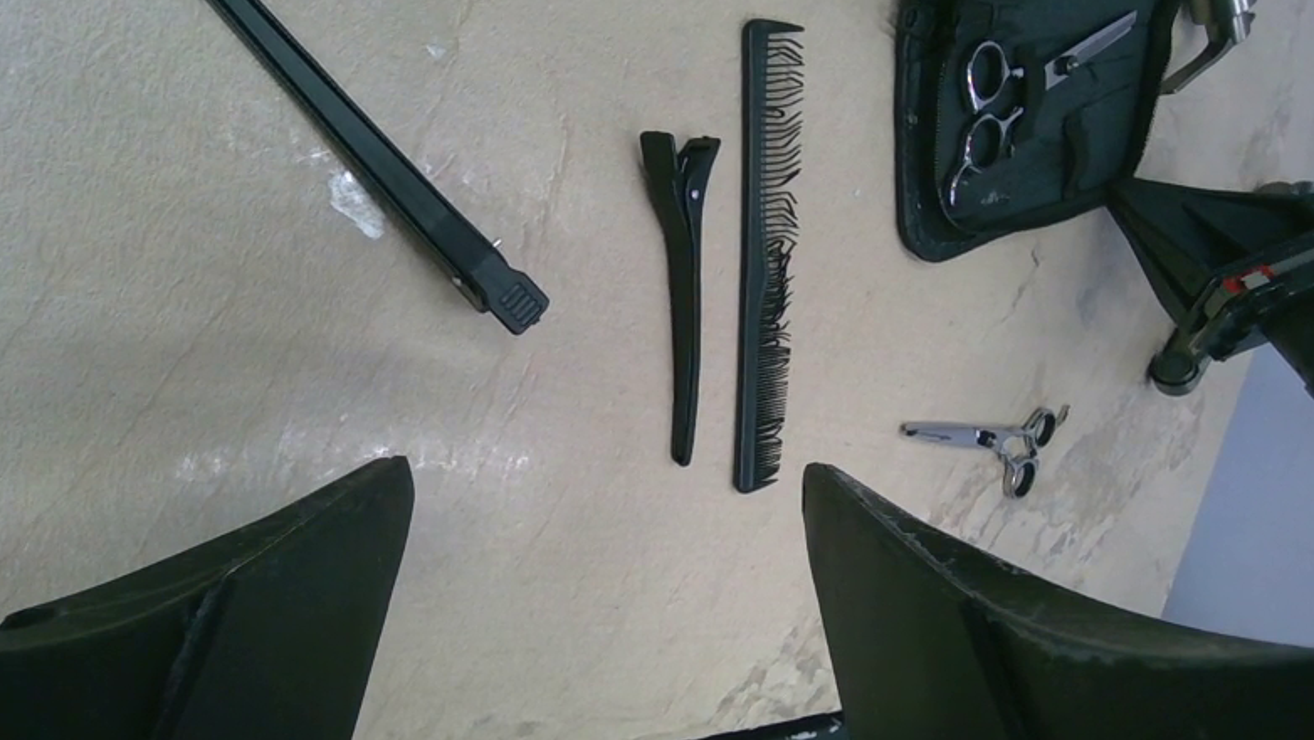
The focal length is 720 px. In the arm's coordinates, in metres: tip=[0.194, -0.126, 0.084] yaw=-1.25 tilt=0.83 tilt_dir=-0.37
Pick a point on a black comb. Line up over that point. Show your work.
Black comb: pixel (772, 71)
Going straight down, the gripper lands at: (461, 389)
Offset right in the image: about 0.113 m
Offset up in the image: about 0.096 m
Image right, in the arm's axes = (cos(yaw), sin(yaw)) = (cos(-1.25), sin(-1.25)) = (0.315, -0.949)
Image up, in the arm's axes = (-sin(yaw), cos(yaw)) = (0.949, 0.315)
Move = offset right * image right + offset up * image up = 0.113 * (0.315, -0.949) + 0.096 * (0.949, 0.315) = (0.127, -0.077) m
Goal = tip + move = (0.194, -0.126) + (0.127, -0.077) = (0.321, -0.203) m
Length of the move = sqrt(0.127^2 + (-0.077)^2) = 0.149 m
Lined up already (within 0.02 m)? 0.149 >= 0.02, so no
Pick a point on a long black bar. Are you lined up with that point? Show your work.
Long black bar: pixel (496, 286)
Going straight down, the gripper lands at: (461, 389)
Offset right in the image: about 0.002 m
Offset up in the image: about 0.033 m
Image right, in the arm's axes = (cos(yaw), sin(yaw)) = (cos(-1.25), sin(-1.25)) = (0.315, -0.949)
Image up, in the arm's axes = (-sin(yaw), cos(yaw)) = (0.949, 0.315)
Move = offset right * image right + offset up * image up = 0.002 * (0.315, -0.949) + 0.033 * (0.949, 0.315) = (0.032, 0.008) m
Goal = tip + move = (0.194, -0.126) + (0.032, 0.008) = (0.226, -0.118) m
Length of the move = sqrt(0.032^2 + 0.008^2) = 0.033 m
Lined up (within 0.02 m)? 0.033 >= 0.02, so no
